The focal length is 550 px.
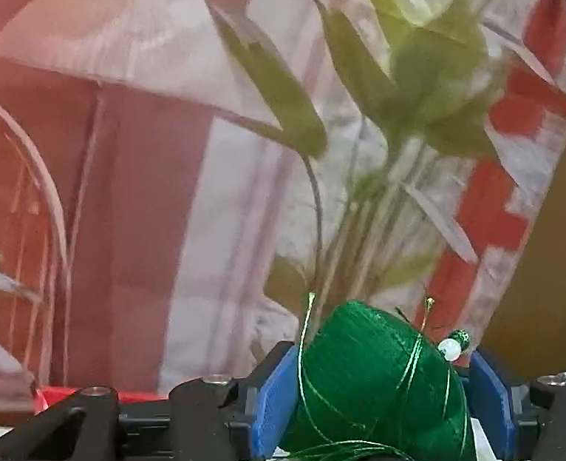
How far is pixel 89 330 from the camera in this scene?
54.4 centimetres

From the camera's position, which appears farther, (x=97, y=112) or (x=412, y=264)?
(x=412, y=264)

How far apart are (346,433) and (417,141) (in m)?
0.43

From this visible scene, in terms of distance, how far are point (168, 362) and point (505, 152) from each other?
430mm

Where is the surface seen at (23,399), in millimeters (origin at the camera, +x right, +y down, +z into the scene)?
(-303, 189, 557)

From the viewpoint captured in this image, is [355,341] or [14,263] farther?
[14,263]

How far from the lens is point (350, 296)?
1.923ft

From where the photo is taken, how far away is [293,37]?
0.46 m

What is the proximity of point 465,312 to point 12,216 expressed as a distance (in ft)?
1.68

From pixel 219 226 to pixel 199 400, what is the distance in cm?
43.4

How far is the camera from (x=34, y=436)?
0.08 meters

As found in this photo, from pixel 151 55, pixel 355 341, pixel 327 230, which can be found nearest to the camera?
pixel 355 341

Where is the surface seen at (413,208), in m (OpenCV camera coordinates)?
(0.134, -0.023, 0.556)

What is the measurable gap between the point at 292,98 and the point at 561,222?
383 millimetres

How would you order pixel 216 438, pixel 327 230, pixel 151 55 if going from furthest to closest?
pixel 327 230
pixel 151 55
pixel 216 438

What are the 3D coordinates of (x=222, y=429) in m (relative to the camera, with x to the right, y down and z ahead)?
(-0.011, 0.032, 0.085)

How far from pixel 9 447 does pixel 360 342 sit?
0.10 m

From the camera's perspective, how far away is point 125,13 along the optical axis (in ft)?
1.40

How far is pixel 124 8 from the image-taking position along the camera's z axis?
0.42 metres

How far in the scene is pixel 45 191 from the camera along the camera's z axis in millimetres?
476

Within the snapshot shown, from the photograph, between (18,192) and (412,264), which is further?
(412,264)

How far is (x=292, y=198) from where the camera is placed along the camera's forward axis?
1.734ft

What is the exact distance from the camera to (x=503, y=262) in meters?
0.61
